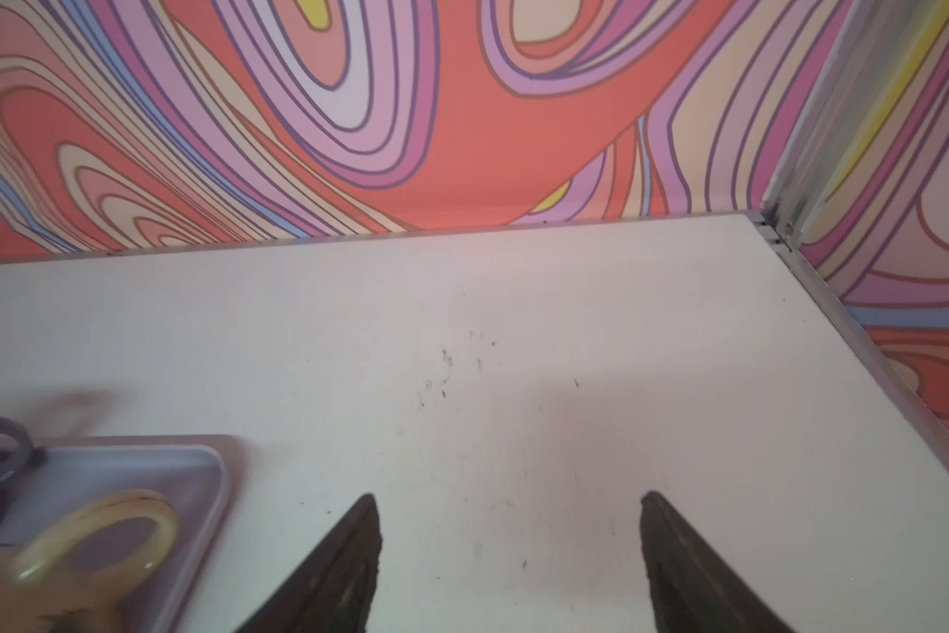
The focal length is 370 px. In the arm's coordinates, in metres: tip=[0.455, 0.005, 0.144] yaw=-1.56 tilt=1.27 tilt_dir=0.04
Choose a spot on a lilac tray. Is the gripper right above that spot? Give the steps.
Lilac tray: at (82, 470)
Going straight down, the gripper lands at: (518, 606)
Offset right in the image ≈ -0.289 m
Offset up in the image ≈ 0.072 m
Image right, in the arm's axes = (cos(yaw), sin(yaw)) = (cos(-1.56), sin(-1.56)) = (0.011, -1.000)
Image up, in the arm's axes = (-sin(yaw), cos(yaw)) = (1.000, 0.011)
Move = offset right · image right + offset up · image up = -0.289 · (0.011, -1.000) + 0.072 · (1.000, 0.011) = (0.069, 0.290) m
Target = tip + move = (0.455, 0.005) + (0.069, 0.290) = (0.524, 0.295) m
Distance to move = √(0.069² + 0.290²) = 0.298 m
Lined up (within 0.02 m)? 0.298 ≥ 0.02, so no
